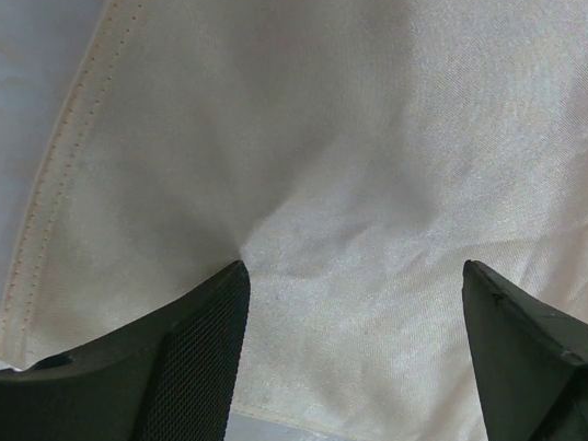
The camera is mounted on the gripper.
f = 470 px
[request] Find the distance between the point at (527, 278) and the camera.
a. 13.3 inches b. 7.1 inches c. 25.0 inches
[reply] b. 7.1 inches
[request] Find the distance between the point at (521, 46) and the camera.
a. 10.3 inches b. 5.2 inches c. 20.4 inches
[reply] b. 5.2 inches
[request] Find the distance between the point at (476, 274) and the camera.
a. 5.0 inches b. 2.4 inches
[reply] a. 5.0 inches
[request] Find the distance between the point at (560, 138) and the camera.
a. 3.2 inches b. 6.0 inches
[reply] b. 6.0 inches
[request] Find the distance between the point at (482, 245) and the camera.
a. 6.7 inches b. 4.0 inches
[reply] a. 6.7 inches
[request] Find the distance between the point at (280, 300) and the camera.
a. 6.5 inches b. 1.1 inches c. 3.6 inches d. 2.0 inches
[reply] a. 6.5 inches
